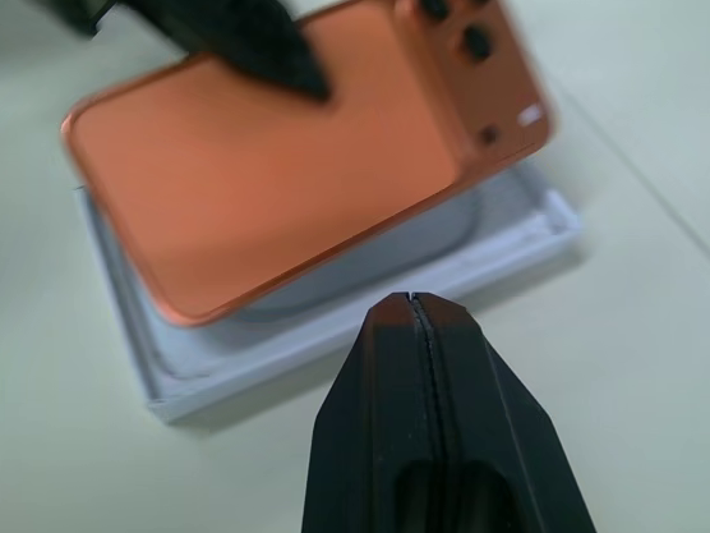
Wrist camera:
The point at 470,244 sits 22.5 cm from the camera.
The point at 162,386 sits 18.6 cm from the camera.
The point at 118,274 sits 20.5 cm from the camera.
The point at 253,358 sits 19.2 cm from the camera.
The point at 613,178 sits 25.7 cm from the camera.
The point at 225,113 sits 16.6 cm from the camera.
